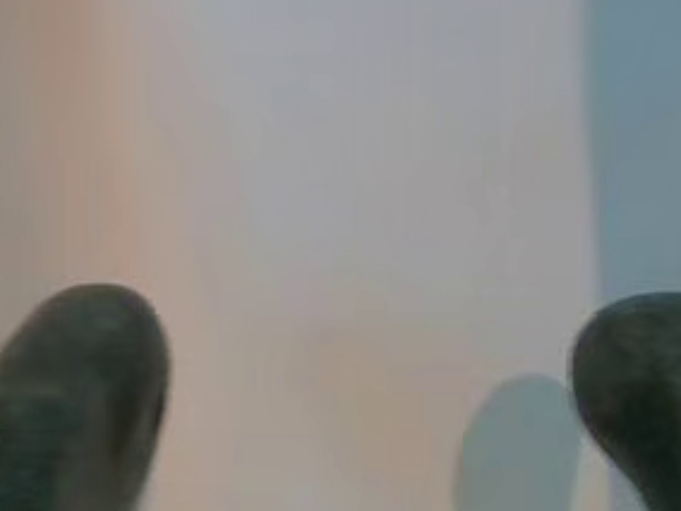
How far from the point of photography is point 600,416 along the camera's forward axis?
0.09 meters

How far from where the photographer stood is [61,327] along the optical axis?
0.259ft

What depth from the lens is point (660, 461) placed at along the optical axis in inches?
3.24

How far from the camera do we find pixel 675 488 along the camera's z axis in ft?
0.26

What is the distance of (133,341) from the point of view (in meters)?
0.08
